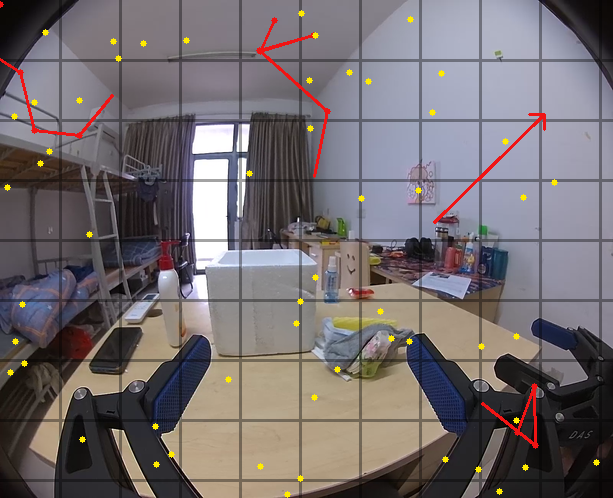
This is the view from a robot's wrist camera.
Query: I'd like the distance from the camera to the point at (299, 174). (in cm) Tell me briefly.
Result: Approximately 372.7 cm.
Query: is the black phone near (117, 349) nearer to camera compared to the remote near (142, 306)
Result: yep
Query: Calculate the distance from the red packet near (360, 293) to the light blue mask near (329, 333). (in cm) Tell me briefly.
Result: Somewhere around 32.6 cm.
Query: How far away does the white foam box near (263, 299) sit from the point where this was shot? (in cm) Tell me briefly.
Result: Roughly 36.3 cm.
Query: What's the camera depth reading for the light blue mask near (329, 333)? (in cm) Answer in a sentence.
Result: It's roughly 37.2 cm from the lens.
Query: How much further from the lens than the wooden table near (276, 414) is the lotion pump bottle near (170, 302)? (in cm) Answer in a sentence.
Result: The lotion pump bottle near (170, 302) is farther by 11.4 cm.
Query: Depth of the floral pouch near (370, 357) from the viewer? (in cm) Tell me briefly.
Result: Somewhere near 30.9 cm.
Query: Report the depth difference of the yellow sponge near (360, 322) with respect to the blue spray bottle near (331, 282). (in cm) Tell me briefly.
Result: Around -25.8 cm, I think.
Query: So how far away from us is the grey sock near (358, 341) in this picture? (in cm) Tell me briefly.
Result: Somewhere near 33.7 cm.
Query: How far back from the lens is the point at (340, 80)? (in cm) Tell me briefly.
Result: 244.1 cm or so.
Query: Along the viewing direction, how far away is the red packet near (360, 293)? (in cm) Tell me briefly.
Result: 67.5 cm or so.
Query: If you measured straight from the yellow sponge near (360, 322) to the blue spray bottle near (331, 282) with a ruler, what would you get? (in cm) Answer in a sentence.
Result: That's roughly 26.4 cm.
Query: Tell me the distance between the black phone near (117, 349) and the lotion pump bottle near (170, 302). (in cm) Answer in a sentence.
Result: It comes to 15.4 cm.
